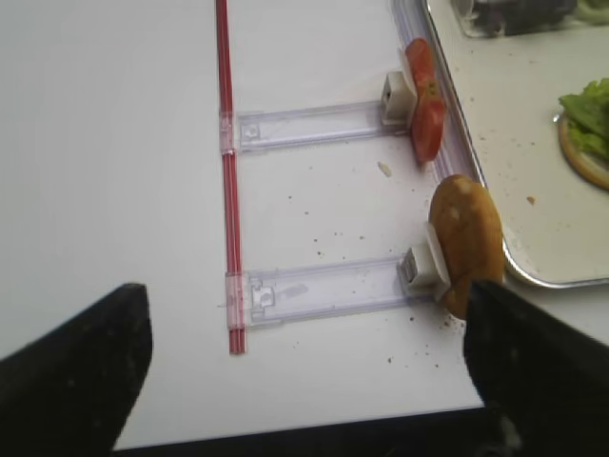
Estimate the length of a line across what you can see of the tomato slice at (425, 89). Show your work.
Real size ≈ 9.2 cm
Edge pixels: (422, 39), (430, 160)
Size in the image = √((430 - 422)² + (160 - 39)²) = 121 px
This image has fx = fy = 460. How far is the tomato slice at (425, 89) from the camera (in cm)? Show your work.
Distance = focal length × real size / size in the image = 460 × 9.2 / 121 = 35.0 cm
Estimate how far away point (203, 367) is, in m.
0.306
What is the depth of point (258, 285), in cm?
32.9
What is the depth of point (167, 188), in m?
0.365
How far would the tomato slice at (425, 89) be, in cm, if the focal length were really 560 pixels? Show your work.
Distance = focal length × real size / size in the image = 560 × 9.2 / 121 = 42.6 cm
